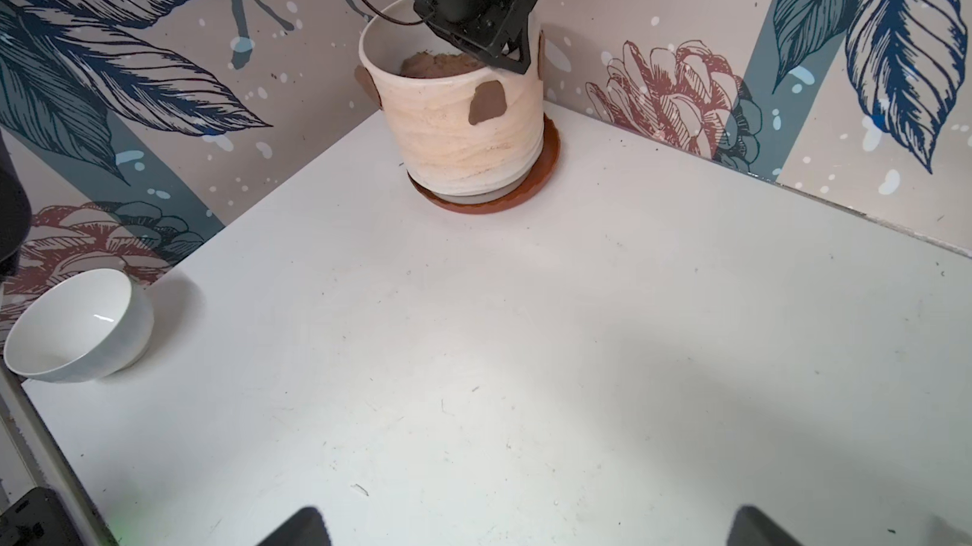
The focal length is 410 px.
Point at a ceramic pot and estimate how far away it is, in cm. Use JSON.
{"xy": [466, 123], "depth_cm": 44.2}
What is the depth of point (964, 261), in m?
0.445
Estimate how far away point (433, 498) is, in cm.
36.2
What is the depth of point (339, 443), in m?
0.393
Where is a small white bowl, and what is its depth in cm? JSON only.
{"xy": [80, 334], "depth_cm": 44.6}
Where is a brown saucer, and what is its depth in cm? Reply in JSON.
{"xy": [538, 176], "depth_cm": 54.5}
